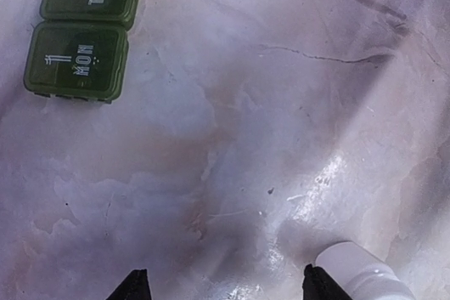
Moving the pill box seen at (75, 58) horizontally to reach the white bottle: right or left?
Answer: right
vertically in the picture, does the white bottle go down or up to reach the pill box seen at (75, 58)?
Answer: up
